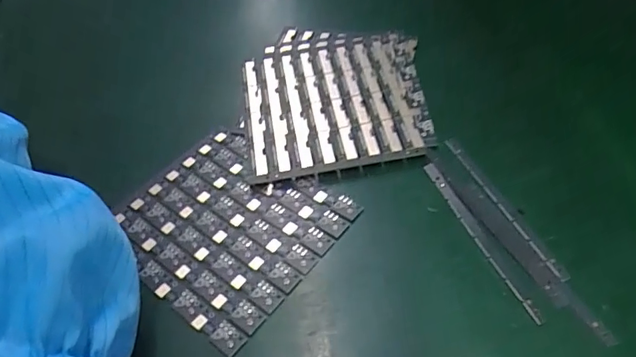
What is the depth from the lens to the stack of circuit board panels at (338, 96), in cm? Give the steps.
Edges: (245, 127), (434, 127)
True size across the line of sight: about 11.6 cm
Size in the image = 434 - 245 = 189 px
Focal length: about 490 px
Distance = focal length * true size / size in the image = 490 * 11.6 / 189 = 30.1 cm
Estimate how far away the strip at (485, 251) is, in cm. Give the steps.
Edges: (427, 164), (541, 324)
True size across the line of sight: about 9.3 cm
Size in the image = sqrt((541 - 427)^2 + (324 - 164)^2) = 196 px
Distance = focal length * true size / size in the image = 490 * 9.3 / 196 = 23.2 cm
